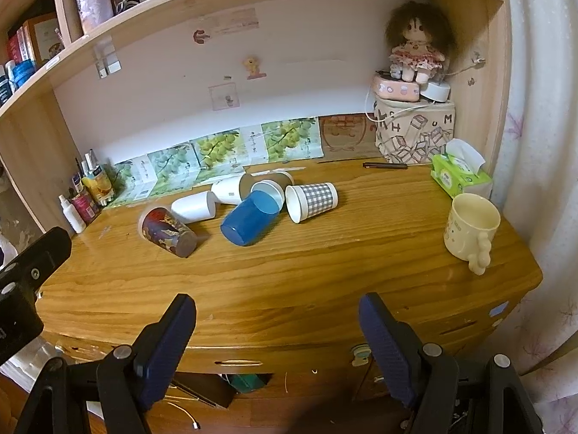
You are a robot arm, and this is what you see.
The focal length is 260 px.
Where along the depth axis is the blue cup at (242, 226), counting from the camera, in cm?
46.6
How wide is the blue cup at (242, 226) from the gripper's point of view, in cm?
6.7
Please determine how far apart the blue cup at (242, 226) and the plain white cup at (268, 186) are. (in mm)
98
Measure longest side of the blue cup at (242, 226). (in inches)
4.5
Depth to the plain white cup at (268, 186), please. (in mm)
506
